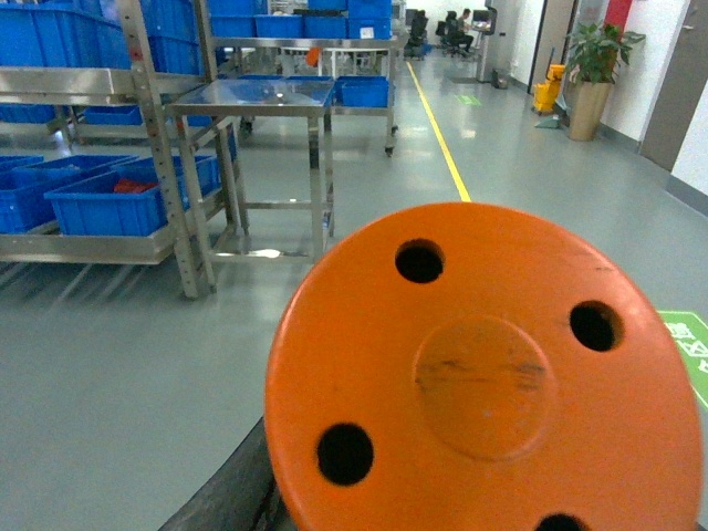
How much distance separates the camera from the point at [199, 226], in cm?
The camera is 177.3 cm from the point at [199, 226].

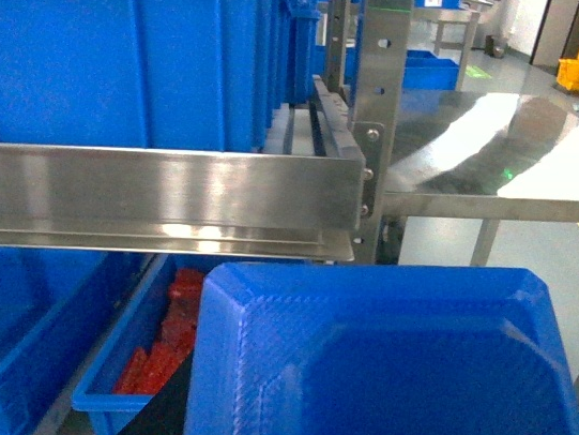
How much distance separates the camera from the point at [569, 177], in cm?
The camera is 69.2 cm from the point at [569, 177].

